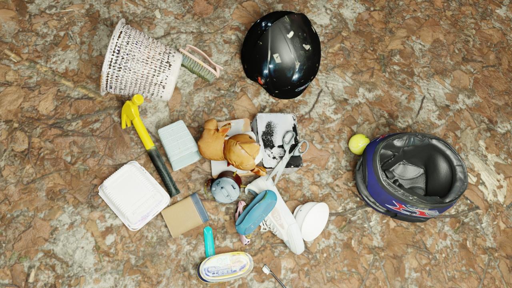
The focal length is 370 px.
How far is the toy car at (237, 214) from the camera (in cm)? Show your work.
Edge pixels: (239, 201), (244, 245)
True span across the view ≈ 12.4 cm
Apparent span = √((244 - 239)² + (245 - 201)²) = 44 px
Distance = focal length × true span / apparent span = 370 × 12.4 / 44 = 104.3 cm
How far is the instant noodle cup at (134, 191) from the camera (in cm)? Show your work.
Edge pixels: (114, 172), (153, 217)
True span across the view ≈ 16.3 cm
Apparent span = √((153 - 114)² + (217 - 172)²) = 60 px
Distance = focal length × true span / apparent span = 370 × 16.3 / 60 = 100.5 cm
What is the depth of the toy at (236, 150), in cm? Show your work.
Edge pixels: (198, 148), (266, 170)
True span across the view ≈ 19.1 cm
Apparent span = √((266 - 198)² + (170 - 148)²) = 71 px
Distance = focal length × true span / apparent span = 370 × 19.1 / 71 = 99.5 cm
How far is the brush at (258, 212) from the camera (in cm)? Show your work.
Edge pixels: (274, 192), (238, 233)
True span across the view ≈ 14.3 cm
Apparent span = √((274 - 238)² + (233 - 192)²) = 55 px
Distance = focal length × true span / apparent span = 370 × 14.3 / 55 = 96.2 cm
